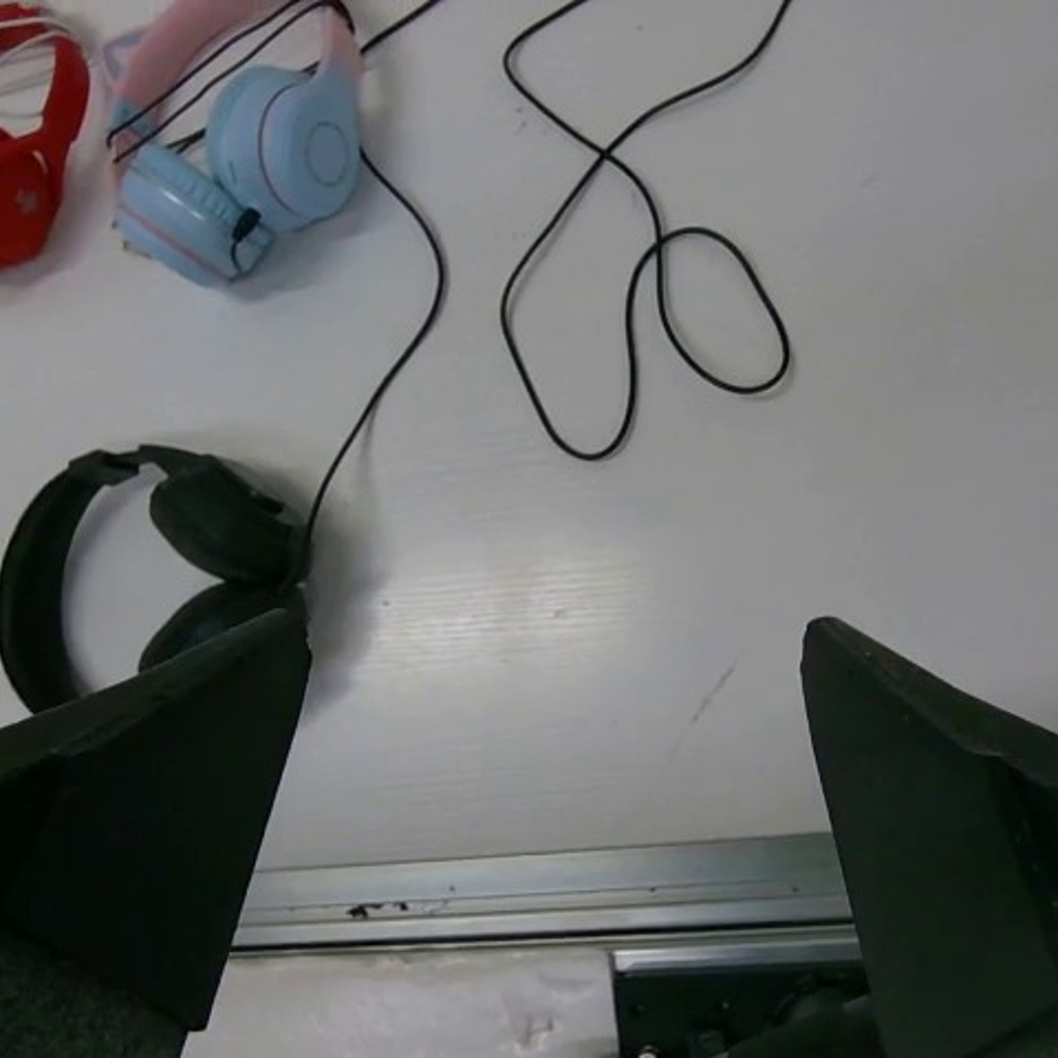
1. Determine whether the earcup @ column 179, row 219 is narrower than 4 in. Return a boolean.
True
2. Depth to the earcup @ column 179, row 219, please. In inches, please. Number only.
18.1
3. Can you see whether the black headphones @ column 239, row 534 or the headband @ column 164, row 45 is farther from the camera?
headband
